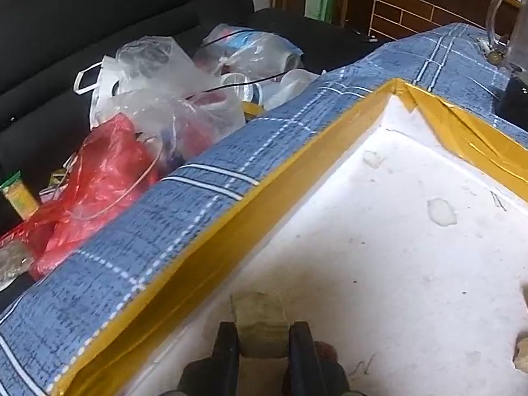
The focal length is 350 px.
- gripper aperture needed for the pale greenish block in centimetres? Digits only.
= 1.7
- Roughly how long would you say the pale greenish block is in centimetres? Digits only.
= 2.4
- Please report the distance between the lens and the pale greenish block. (in centimetres) Digits only.
= 11.1
